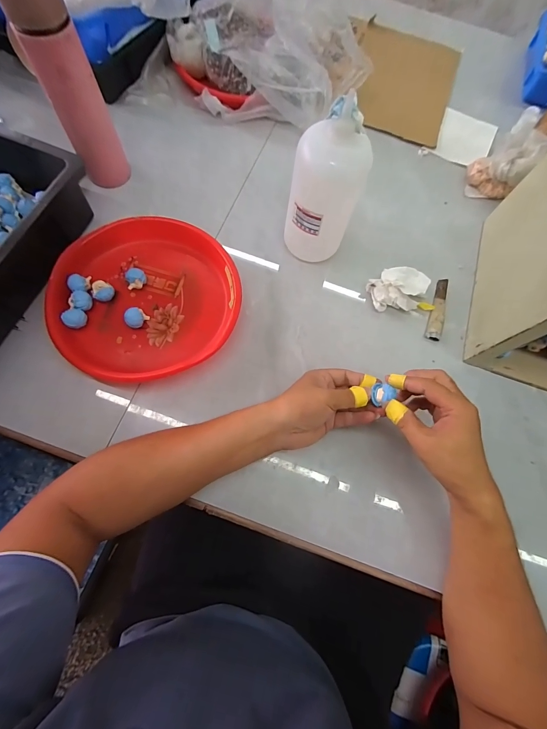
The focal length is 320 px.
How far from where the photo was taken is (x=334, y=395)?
0.37m

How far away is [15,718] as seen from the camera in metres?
0.19

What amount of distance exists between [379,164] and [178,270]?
1.420ft

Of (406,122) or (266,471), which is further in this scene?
(406,122)

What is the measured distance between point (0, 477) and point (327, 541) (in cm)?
111.8

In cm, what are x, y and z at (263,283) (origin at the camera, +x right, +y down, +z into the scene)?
(-1.5, -12.5, 48.3)

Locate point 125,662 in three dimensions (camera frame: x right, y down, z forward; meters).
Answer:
(-0.126, 0.254, 0.269)

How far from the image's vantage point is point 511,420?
1.476ft

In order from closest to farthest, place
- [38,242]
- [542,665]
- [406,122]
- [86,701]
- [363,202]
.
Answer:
1. [86,701]
2. [542,665]
3. [38,242]
4. [363,202]
5. [406,122]

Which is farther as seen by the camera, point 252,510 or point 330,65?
point 330,65

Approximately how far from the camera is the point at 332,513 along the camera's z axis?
0.40m

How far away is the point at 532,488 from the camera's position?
0.43 meters

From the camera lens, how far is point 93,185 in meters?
0.50

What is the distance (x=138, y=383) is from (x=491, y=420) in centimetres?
50.0

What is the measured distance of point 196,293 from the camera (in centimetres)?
47.1

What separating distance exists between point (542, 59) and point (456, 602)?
965 mm

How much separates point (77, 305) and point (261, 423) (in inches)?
11.82

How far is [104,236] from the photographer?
17.90 inches

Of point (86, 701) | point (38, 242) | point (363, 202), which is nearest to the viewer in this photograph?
point (86, 701)

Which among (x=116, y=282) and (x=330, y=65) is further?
(x=330, y=65)

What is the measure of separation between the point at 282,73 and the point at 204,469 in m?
0.65

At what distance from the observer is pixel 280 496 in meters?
0.40

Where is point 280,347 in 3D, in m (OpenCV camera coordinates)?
(0.011, -0.025, 0.460)
